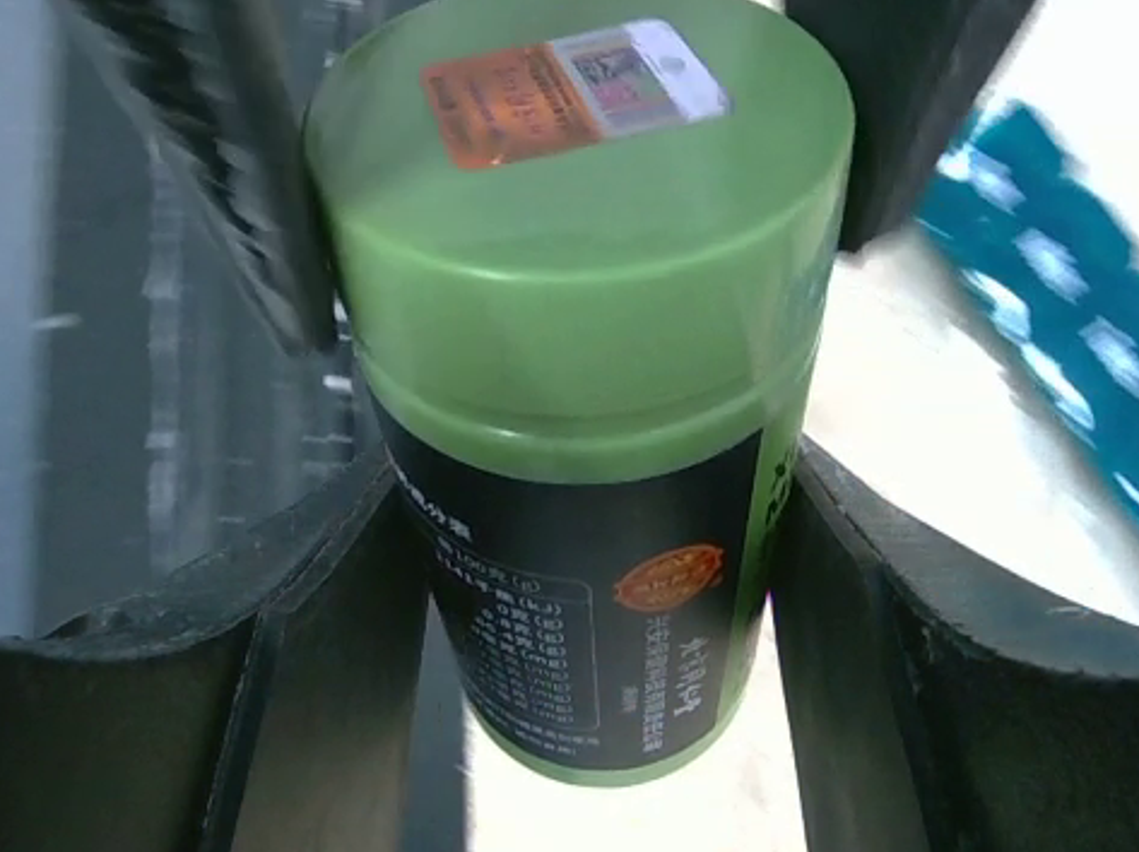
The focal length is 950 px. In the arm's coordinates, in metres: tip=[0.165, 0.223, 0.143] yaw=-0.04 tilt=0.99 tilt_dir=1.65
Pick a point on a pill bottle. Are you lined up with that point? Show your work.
Pill bottle: at (593, 537)
Where the gripper would land if lowered vertically: (602, 446)
Offset right in the image: about 0.009 m
Offset up in the image: about -0.009 m
Image right, in the arm's axes = (cos(yaw), sin(yaw)) = (cos(-0.04), sin(-0.04)) = (0.999, -0.040)
Image up, in the arm's axes = (-sin(yaw), cos(yaw)) = (0.040, 0.999)
Move = offset right * image right + offset up * image up = 0.009 * (0.999, -0.040) + (-0.009) * (0.040, 0.999) = (0.009, -0.009) m
New position = tip + move = (0.165, 0.223) + (0.009, -0.009) = (0.174, 0.214) m
Distance to move = sqrt(0.009^2 + (-0.009)^2) = 0.013 m
Lined up (within 0.02 m)? 0.013 < 0.02, so yes
